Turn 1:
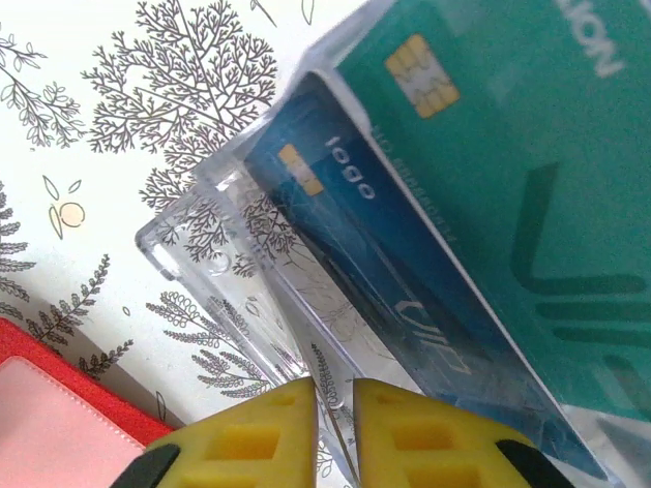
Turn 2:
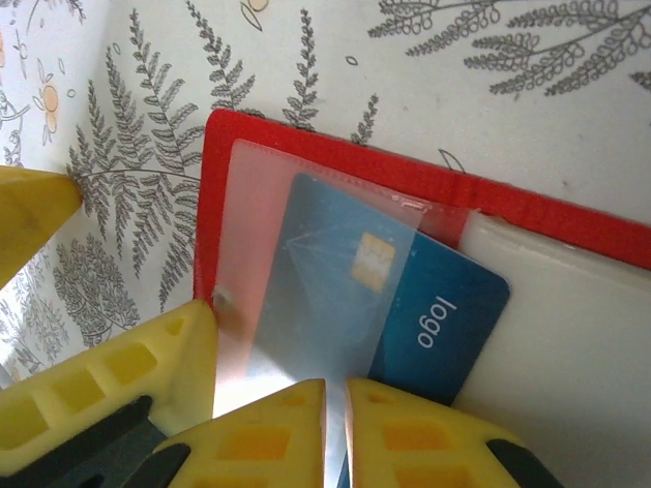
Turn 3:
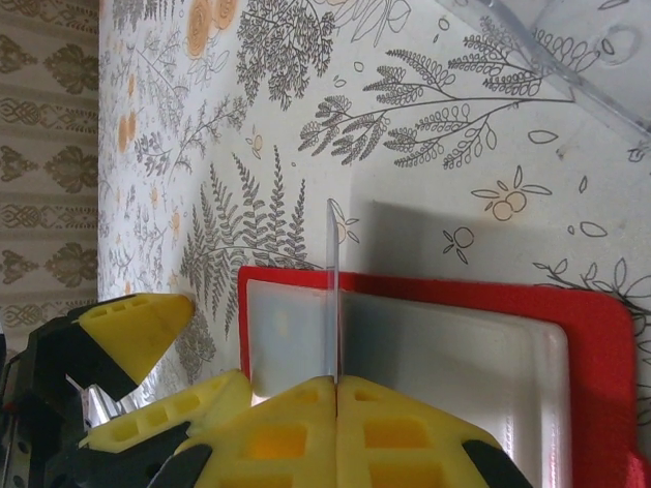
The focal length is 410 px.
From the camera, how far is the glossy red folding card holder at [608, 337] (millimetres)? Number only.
76
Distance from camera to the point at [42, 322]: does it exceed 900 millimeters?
no
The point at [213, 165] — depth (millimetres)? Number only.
236
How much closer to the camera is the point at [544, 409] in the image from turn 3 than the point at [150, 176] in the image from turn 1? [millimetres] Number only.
41
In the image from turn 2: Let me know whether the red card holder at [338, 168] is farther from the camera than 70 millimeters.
yes
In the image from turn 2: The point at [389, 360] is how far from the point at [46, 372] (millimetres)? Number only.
76
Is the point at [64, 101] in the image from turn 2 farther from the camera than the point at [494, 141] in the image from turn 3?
yes
